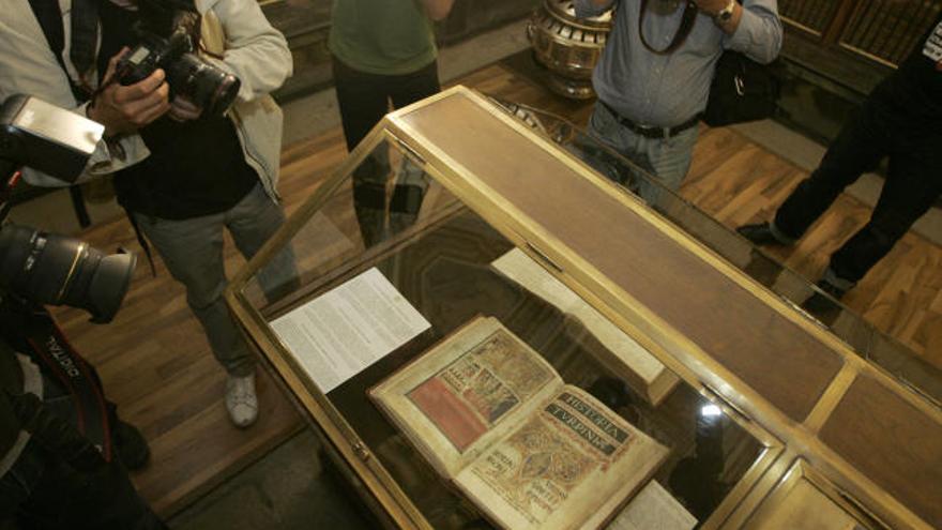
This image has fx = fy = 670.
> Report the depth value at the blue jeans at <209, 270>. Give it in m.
2.29
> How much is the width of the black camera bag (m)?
0.27
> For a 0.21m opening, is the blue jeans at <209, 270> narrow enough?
nope
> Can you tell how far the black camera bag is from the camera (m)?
2.45
